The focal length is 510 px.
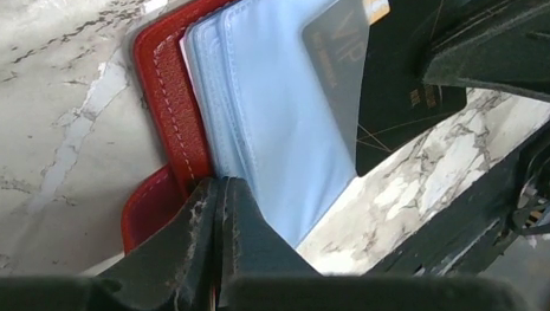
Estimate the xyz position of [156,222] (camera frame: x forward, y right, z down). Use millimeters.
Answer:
(141, -33, 18)

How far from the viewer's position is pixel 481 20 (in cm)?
17.0

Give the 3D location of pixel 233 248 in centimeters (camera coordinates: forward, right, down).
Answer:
(9.1, -0.7, 1.6)

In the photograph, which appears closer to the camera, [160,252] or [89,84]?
[160,252]

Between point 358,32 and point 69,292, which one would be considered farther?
point 358,32

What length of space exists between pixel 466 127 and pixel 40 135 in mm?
234

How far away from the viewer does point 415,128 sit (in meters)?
0.21

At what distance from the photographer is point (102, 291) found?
0.114ft

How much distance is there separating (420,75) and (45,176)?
0.13m

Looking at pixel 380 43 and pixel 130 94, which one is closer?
pixel 130 94

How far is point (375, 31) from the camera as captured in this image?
164mm

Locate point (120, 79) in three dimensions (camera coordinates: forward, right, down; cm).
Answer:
(11.8, -3.7, -1.8)

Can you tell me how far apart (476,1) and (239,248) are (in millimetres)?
131

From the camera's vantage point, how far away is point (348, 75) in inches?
6.59

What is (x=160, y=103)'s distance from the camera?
0.409ft

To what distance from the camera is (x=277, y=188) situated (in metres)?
0.16

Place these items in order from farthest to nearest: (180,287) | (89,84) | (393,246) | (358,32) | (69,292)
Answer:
(393,246)
(358,32)
(89,84)
(180,287)
(69,292)

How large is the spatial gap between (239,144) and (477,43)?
0.09 metres

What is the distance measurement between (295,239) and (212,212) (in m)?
0.07

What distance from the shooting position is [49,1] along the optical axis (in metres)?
0.10

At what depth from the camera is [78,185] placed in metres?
0.12

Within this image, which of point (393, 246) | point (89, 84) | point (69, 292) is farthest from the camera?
point (393, 246)

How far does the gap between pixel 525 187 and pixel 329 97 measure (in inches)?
11.29
